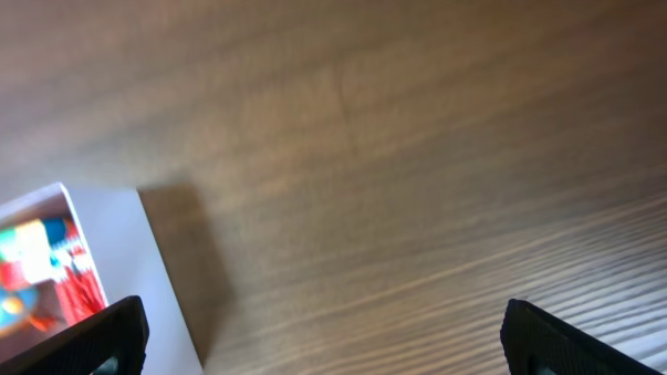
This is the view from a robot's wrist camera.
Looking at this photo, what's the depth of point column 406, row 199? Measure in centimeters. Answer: 33.9 centimeters
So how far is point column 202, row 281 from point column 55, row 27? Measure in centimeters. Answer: 31.4 centimeters
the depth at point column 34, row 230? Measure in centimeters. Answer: 30.6 centimeters
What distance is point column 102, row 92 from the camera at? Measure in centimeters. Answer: 36.5 centimeters
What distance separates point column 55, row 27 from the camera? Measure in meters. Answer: 0.372 meters
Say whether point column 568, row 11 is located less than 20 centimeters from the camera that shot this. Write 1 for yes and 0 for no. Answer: 0
